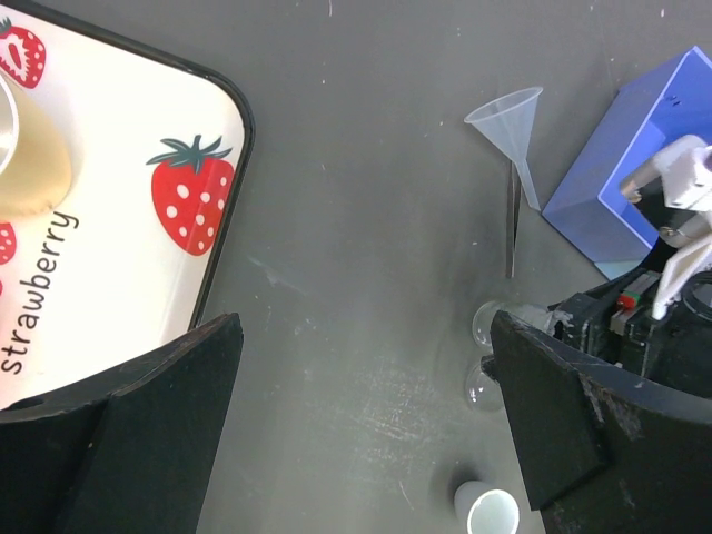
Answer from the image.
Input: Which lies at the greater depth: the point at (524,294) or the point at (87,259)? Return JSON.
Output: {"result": "point at (524,294)"}
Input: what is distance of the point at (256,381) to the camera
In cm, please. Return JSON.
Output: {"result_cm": 32.1}
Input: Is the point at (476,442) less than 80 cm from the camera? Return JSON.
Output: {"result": true}
